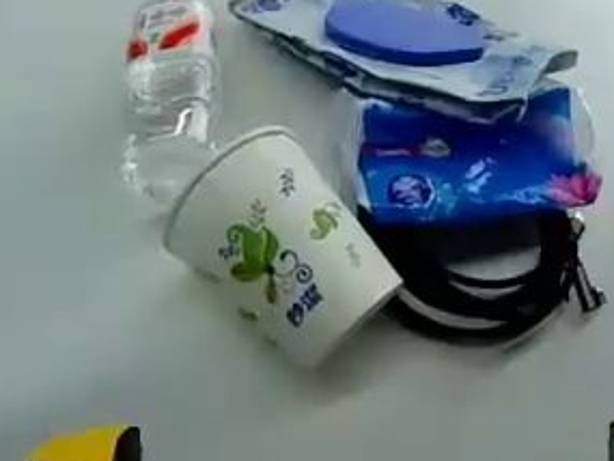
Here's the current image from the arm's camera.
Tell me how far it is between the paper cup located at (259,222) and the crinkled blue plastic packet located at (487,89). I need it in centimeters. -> 12.7 cm.
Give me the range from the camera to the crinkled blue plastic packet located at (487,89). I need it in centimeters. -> 21.1 cm.
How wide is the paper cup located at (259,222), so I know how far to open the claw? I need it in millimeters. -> 58 mm.
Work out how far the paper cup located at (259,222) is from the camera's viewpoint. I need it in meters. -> 0.163 m.
